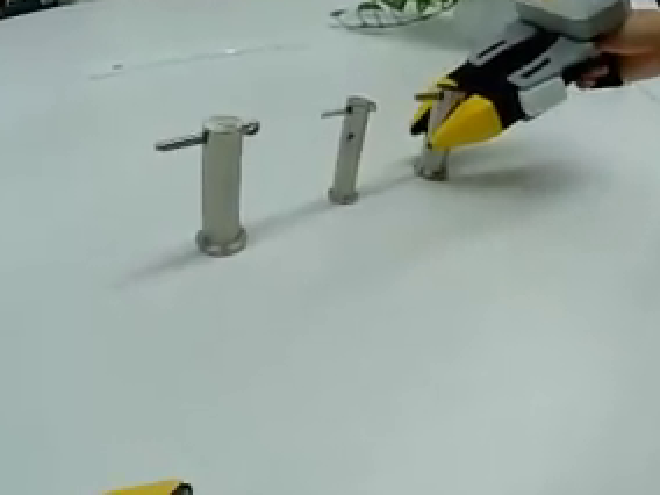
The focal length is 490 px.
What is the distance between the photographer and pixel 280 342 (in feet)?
0.665

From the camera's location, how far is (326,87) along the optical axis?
48.2 cm

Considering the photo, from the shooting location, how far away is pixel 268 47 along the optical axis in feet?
1.953

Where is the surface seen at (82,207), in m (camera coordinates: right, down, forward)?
(-0.150, -0.025, 0.268)

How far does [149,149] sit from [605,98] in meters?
0.724

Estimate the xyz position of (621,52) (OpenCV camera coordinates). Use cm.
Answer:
(19.7, -14.5, 28.6)

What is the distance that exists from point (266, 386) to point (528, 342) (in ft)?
0.402

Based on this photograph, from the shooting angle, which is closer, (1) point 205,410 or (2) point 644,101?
(1) point 205,410

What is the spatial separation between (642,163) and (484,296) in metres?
0.369

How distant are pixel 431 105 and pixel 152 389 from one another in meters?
0.257

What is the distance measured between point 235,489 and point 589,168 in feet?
1.358

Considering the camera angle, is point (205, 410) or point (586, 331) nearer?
point (205, 410)

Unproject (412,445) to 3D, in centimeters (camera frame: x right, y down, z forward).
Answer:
(2.7, 7.1, 16.6)

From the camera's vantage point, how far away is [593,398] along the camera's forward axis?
0.186m

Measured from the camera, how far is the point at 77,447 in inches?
5.92

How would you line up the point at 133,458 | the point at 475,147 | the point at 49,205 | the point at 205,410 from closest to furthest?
the point at 133,458 < the point at 205,410 < the point at 49,205 < the point at 475,147

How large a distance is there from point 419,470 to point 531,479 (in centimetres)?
4.2

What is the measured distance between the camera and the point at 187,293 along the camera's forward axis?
0.220 metres

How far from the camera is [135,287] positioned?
0.722ft

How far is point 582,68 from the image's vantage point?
0.942 ft

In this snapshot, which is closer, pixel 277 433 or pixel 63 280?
pixel 277 433

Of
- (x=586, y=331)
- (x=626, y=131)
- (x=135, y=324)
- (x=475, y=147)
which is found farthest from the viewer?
(x=626, y=131)

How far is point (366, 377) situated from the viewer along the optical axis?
191 mm
